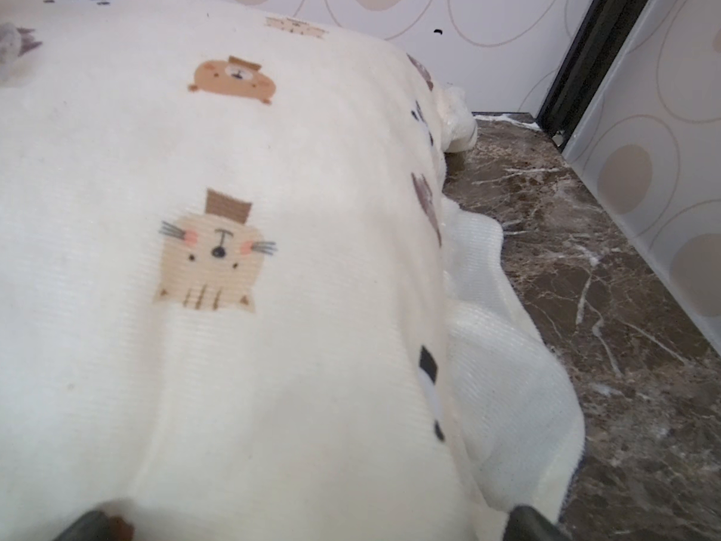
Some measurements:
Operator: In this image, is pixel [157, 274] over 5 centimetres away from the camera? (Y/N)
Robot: Y
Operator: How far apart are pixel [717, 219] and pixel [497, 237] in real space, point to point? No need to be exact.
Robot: roughly 18 centimetres
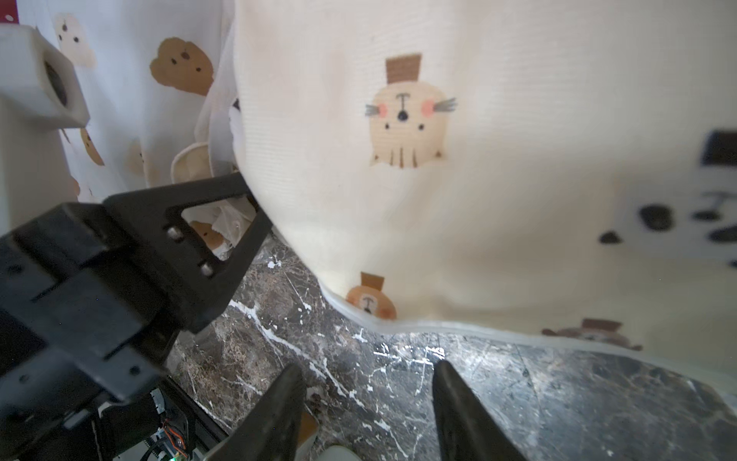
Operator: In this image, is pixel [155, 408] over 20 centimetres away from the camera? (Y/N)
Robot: Y
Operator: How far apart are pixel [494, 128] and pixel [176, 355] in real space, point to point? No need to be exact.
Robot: roughly 49 centimetres
